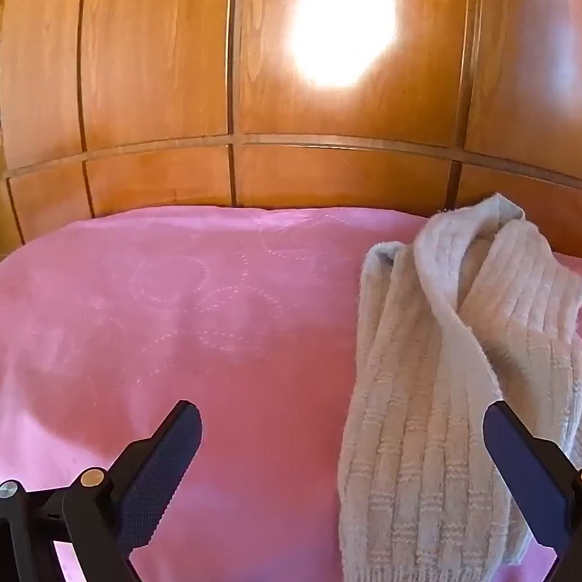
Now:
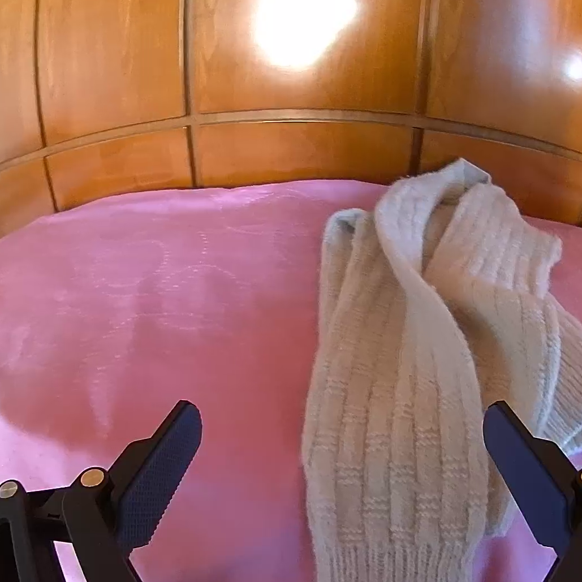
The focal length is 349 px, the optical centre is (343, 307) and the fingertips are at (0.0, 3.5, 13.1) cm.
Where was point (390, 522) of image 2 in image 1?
[417, 547]
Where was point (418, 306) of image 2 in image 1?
[453, 342]
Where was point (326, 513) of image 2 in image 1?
[358, 536]
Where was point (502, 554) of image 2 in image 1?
out of view
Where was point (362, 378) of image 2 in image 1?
[398, 410]
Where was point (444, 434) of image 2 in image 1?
[472, 469]
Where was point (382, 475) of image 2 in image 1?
[413, 503]
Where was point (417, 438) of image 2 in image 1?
[448, 470]
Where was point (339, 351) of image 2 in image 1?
[377, 384]
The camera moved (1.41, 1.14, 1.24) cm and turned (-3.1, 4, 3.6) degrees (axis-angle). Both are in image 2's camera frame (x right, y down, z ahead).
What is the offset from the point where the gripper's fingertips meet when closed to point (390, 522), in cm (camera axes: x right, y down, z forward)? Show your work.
Match in image 1: (417, 547)
Lens distortion: too large to triangulate
Estimated depth ≈ 16.8 cm
Right of the camera ≈ 2.7 cm
Down from the camera ≈ 12.1 cm
From the fingertips = (right, down, depth) − fingertips = (2.7, 12.1, 16.8) − (0.0, 3.5, 13.1) = (2.7, 8.6, 3.7) cm
Would closing now pinch that exact spot? no
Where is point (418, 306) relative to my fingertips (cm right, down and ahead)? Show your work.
Match in image 1: (453, 342)
Lens distortion: too large to triangulate
Estimated depth ≈ 27.8 cm
Right of the camera = (x − centre x) × depth / focal length = (418 − 343) × 27.8 / 349 = 6.0 cm
Down from the camera = (y − centre y) × depth / focal length = (306 − 307) × 27.8 / 349 = -0.1 cm
From the fingertips = (right, down, depth) − fingertips = (6.0, -0.1, 27.8) − (0.0, 3.5, 13.1) = (6.0, -3.6, 14.7) cm
Would closing now pinch that exact spot? no
